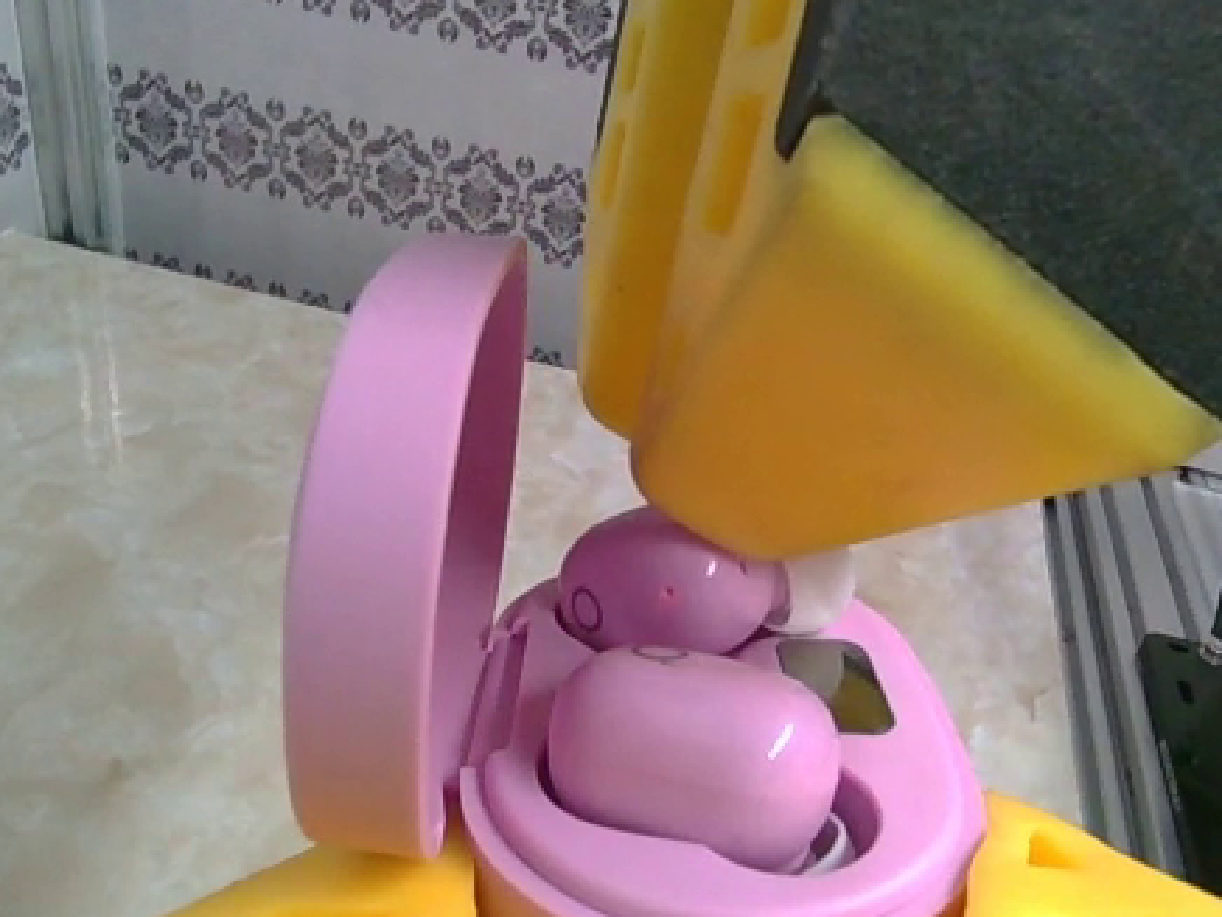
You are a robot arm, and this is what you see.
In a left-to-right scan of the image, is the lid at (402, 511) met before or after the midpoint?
Before.
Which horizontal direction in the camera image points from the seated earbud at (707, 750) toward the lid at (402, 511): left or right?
Left.
